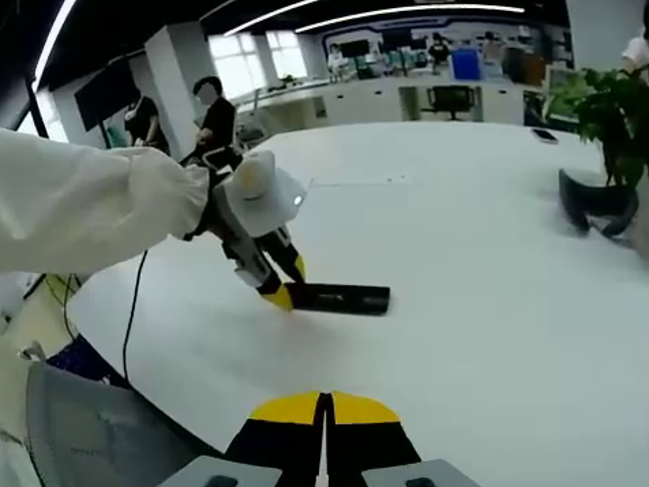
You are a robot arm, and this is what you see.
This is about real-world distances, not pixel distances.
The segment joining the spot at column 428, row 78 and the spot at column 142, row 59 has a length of 414 centimeters.
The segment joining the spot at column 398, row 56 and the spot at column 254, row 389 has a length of 520 centimeters.
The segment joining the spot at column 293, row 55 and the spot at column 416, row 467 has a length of 630 centimeters.
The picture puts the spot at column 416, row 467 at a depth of 5 centimeters.
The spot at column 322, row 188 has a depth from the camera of 66 centimeters.
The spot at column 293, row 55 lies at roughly 495 centimeters from the camera.
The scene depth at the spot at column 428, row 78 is 248 centimeters.
